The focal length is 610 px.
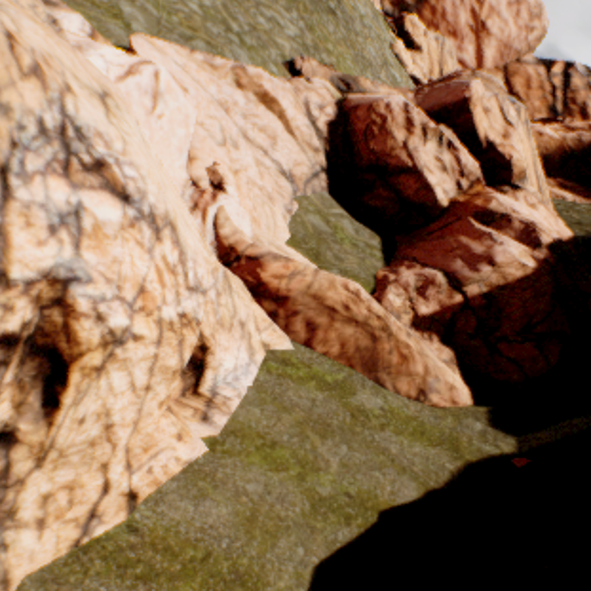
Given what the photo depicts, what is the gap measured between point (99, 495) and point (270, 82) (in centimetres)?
1835

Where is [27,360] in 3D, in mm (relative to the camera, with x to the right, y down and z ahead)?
(-3170, 807, 7767)

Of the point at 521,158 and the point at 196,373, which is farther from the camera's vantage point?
the point at 521,158

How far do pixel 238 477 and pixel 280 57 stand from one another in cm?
2393

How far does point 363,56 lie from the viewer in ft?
133

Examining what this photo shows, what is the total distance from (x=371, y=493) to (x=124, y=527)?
497 cm

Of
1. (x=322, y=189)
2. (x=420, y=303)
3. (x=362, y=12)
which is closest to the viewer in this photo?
(x=420, y=303)

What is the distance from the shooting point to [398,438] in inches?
551

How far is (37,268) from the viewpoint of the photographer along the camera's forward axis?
24.5 feet

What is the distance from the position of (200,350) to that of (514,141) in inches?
846

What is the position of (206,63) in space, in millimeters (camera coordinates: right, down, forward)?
(-3040, -8256, 23148)

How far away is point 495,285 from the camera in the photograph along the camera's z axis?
64.3ft

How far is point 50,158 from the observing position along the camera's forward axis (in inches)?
305

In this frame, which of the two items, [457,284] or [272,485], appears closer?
[272,485]

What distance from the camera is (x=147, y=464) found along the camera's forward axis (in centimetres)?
1049

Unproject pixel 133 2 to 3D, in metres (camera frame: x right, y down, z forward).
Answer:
(-5.86, -10.89, 24.71)

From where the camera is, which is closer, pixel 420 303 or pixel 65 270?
pixel 65 270

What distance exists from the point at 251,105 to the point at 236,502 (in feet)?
54.4

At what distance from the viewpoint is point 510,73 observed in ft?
230

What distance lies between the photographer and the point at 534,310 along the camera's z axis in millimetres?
19392

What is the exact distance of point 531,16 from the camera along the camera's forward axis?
70.2m

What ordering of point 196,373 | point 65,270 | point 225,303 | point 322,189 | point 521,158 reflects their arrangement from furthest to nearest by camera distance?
point 521,158 → point 322,189 → point 225,303 → point 196,373 → point 65,270

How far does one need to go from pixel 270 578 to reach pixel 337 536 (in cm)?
172
